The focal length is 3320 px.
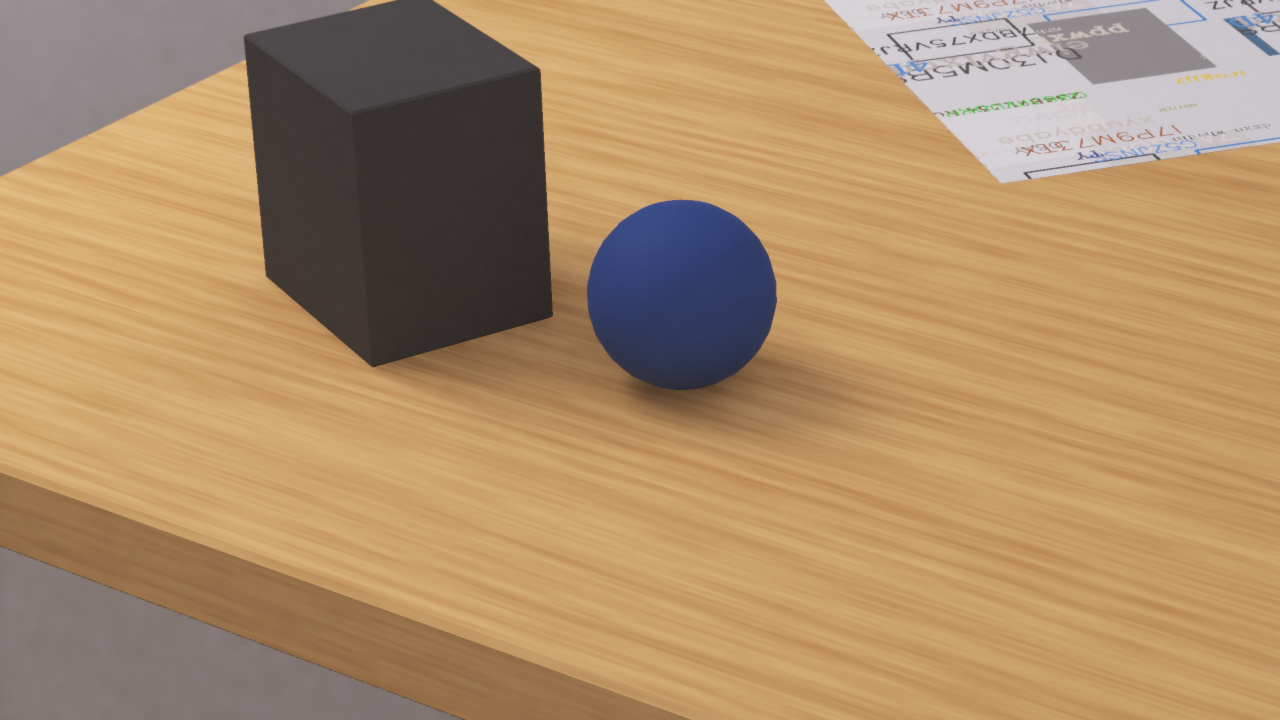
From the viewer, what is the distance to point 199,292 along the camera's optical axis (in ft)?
3.509

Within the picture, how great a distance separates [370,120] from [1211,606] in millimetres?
289

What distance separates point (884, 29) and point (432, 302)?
305 millimetres

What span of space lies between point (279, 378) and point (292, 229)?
0.187 feet

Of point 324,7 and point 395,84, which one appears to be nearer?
point 395,84

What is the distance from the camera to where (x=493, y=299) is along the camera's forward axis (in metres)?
1.030

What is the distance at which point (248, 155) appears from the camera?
1169 millimetres

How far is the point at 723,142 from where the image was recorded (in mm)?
1166

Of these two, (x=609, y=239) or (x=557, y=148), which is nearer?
(x=609, y=239)

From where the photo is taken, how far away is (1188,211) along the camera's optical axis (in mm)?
1100

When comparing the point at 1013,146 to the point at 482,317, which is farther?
the point at 1013,146

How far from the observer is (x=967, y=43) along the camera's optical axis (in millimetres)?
1242

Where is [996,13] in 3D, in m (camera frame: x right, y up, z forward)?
(0.136, 0.133, 1.269)

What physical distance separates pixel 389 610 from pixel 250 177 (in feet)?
0.983

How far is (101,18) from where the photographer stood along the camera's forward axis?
1.549 metres

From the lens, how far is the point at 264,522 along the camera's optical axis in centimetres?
93.3

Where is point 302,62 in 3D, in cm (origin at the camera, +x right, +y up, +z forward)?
(-10.3, 9.1, 101.6)
